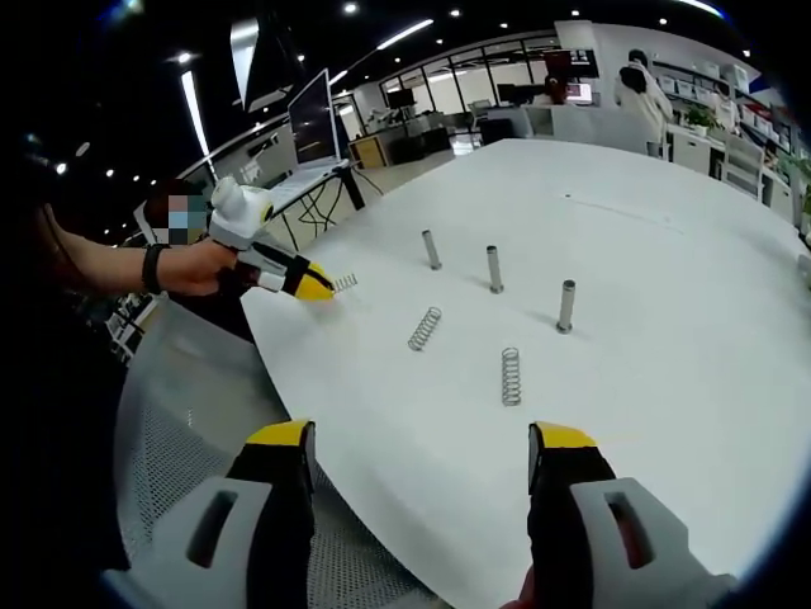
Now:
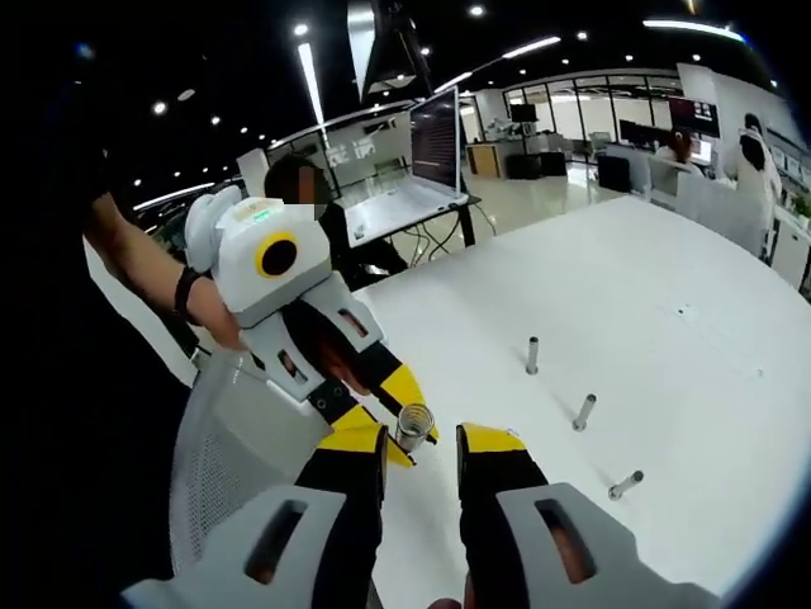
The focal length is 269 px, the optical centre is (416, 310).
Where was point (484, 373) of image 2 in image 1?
[394, 282]
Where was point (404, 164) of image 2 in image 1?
[291, 173]
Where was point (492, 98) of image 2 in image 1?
[369, 92]
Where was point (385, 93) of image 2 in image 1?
[265, 109]
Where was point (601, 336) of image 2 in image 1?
[494, 228]
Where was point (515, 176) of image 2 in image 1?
[400, 161]
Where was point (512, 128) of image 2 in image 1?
[392, 116]
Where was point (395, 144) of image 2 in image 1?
[281, 159]
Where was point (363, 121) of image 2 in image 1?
[246, 143]
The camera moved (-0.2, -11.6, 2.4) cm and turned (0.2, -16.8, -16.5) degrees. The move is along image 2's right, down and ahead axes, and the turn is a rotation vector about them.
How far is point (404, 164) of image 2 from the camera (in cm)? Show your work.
Match in image 1: (291, 173)
Lens distortion: too large to triangulate
Depth ≈ 514.5 cm
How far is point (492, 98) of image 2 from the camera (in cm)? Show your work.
Match in image 1: (369, 92)
Lens distortion: too large to triangulate
Depth ≈ 442.3 cm
